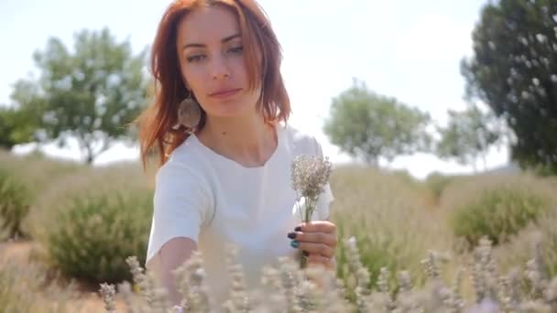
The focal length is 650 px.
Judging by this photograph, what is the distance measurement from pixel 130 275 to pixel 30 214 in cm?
228

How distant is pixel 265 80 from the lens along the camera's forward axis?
6.44 feet

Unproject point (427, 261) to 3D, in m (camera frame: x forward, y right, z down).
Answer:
(0.98, 0.22, 0.16)

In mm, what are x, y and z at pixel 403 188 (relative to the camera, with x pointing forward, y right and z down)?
(11844, 2294, 597)

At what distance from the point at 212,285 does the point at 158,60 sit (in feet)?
2.24

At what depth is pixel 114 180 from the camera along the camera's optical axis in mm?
7852

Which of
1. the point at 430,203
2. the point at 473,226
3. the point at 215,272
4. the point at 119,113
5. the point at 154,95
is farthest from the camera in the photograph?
the point at 119,113

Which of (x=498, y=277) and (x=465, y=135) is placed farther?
(x=465, y=135)

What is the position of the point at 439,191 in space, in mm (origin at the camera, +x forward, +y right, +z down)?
(21812, 5432, 1192)

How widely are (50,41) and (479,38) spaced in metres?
26.2

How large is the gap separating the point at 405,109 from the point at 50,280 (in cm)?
3298

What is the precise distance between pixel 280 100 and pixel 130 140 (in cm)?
3097

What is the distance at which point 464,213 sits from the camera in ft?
29.2

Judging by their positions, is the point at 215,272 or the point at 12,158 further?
the point at 12,158

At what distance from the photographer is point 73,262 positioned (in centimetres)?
701

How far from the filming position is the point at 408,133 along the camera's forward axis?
123 ft

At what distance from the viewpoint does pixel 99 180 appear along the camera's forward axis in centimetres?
783

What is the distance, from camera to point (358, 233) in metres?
4.75

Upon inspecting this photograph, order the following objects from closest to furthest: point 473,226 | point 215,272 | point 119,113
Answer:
1. point 215,272
2. point 473,226
3. point 119,113

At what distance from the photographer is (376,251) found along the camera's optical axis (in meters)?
4.57

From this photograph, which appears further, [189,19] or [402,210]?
[402,210]

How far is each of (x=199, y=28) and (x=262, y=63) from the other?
231mm

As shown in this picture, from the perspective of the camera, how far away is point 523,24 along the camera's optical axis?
1096 cm
